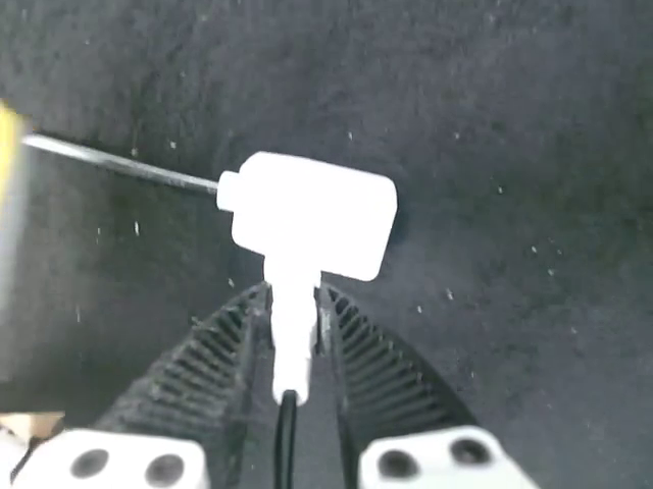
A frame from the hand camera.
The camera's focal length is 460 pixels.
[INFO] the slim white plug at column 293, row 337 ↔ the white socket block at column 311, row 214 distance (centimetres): 3.6
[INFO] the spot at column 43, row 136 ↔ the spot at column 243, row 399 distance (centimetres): 12.3
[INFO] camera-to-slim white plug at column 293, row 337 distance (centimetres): 11.4
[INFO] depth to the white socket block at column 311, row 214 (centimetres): 13.1
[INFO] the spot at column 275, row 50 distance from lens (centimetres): 14.0
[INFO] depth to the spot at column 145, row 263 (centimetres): 17.4
